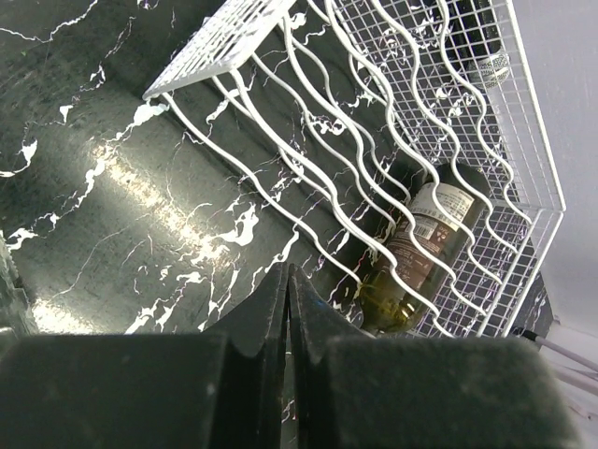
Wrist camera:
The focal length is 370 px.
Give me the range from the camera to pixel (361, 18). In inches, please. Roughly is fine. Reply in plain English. 15 inches or so.
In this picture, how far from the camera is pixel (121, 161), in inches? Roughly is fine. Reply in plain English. Roughly 10 inches.
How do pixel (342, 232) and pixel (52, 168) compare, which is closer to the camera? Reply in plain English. Should be pixel (52, 168).
